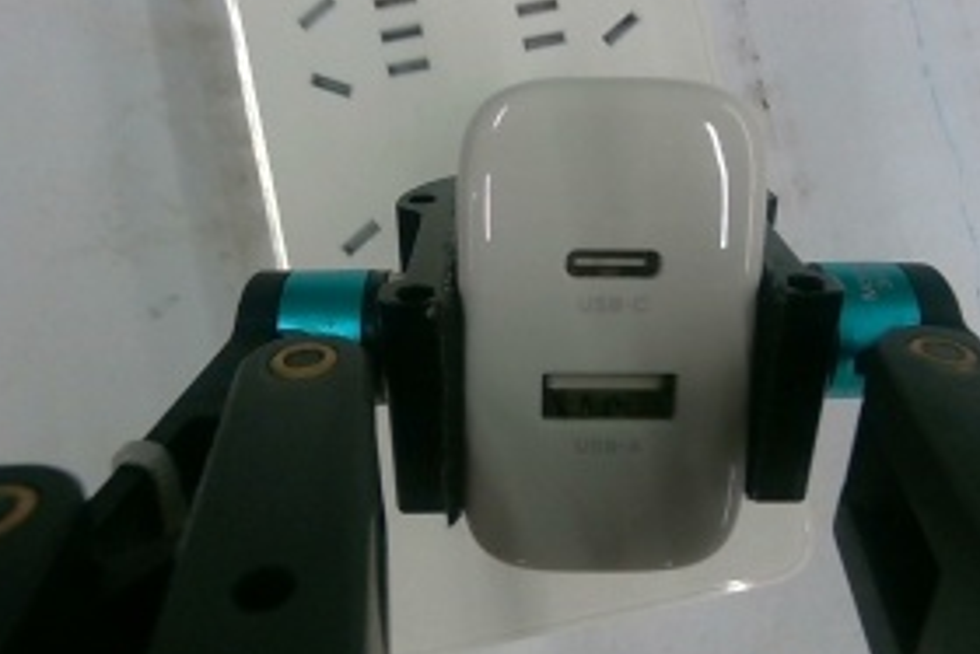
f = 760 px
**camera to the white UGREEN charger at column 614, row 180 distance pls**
That's 8.7 centimeters.

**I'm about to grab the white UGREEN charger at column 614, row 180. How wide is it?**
3.3 centimeters, roughly.

